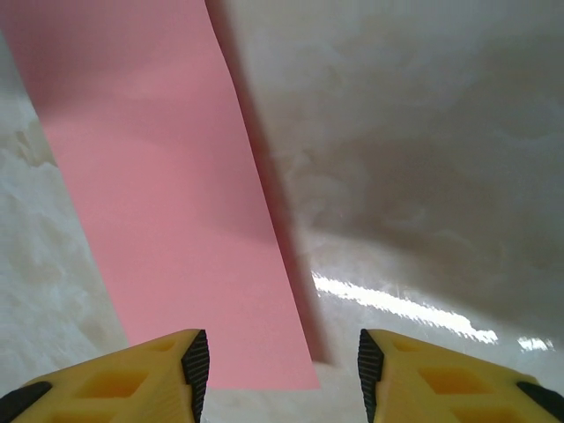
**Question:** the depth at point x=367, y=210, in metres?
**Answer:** 0.110 metres.

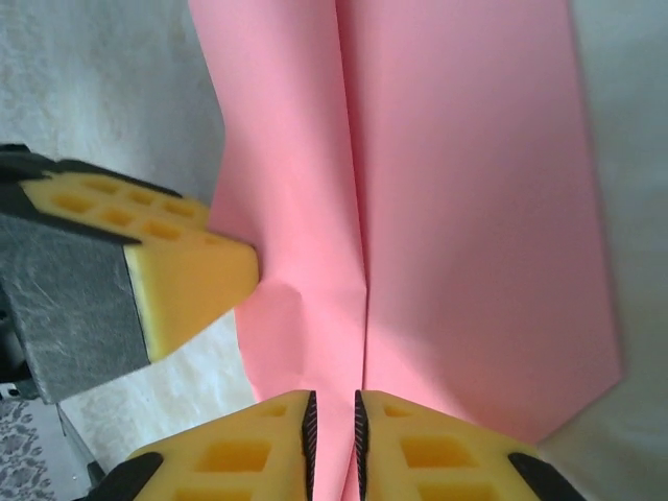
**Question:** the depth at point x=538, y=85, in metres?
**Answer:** 0.071 metres.

